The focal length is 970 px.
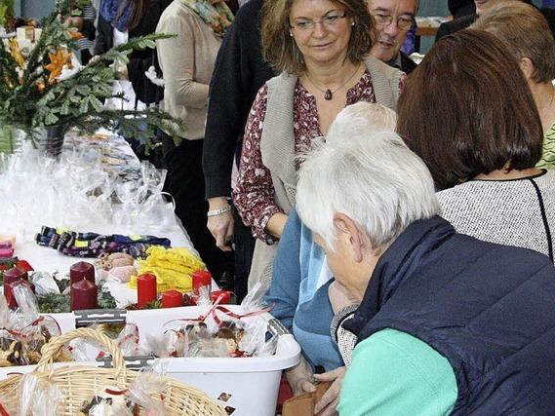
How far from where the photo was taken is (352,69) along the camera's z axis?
2.93 metres

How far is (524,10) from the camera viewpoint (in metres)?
2.66

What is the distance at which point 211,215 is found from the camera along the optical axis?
328cm

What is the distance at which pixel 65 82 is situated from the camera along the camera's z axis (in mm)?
3480

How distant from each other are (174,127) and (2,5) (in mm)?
788

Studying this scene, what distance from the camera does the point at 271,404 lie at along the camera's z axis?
202 centimetres

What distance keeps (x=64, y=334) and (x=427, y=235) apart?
2.27ft

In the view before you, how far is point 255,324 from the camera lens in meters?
2.18

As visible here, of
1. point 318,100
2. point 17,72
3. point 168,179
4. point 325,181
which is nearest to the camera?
point 325,181

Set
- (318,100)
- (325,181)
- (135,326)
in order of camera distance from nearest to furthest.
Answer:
(325,181) → (135,326) → (318,100)

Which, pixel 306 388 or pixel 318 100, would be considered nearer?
pixel 306 388

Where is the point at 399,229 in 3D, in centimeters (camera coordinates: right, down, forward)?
(19, 3, 151)

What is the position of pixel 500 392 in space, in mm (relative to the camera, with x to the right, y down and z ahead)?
(304, 251, 1320)

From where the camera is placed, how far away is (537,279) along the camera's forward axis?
58.1 inches

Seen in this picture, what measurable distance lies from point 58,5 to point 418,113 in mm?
2176

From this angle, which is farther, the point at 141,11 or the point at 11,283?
the point at 141,11

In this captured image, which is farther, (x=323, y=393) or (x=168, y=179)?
(x=168, y=179)

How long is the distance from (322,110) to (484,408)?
5.43 ft

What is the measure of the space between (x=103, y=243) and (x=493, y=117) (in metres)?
1.58

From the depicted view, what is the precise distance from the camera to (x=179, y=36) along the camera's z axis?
14.4ft

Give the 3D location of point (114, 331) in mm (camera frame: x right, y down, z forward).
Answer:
(-357, 272, 2119)

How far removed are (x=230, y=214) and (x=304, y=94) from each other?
0.60 metres

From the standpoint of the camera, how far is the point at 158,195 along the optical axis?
3.46 meters
